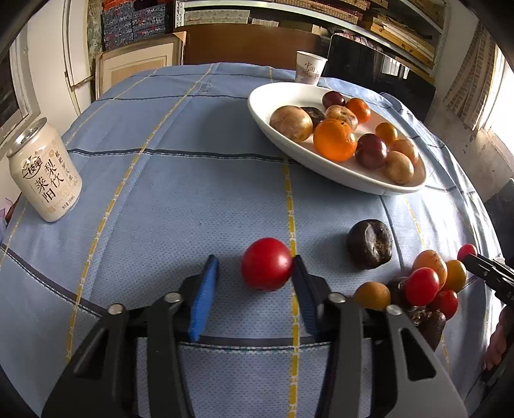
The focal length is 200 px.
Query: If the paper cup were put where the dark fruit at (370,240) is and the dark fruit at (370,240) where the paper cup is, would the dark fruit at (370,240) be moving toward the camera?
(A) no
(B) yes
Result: A
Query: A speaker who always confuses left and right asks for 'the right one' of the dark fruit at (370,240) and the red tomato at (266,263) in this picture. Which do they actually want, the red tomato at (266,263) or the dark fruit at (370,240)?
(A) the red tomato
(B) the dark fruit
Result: A
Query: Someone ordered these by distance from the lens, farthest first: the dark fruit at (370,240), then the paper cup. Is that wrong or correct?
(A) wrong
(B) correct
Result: A
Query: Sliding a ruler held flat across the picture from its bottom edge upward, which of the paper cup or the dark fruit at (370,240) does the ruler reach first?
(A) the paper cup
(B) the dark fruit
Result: B
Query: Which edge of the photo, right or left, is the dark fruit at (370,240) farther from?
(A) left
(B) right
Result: A
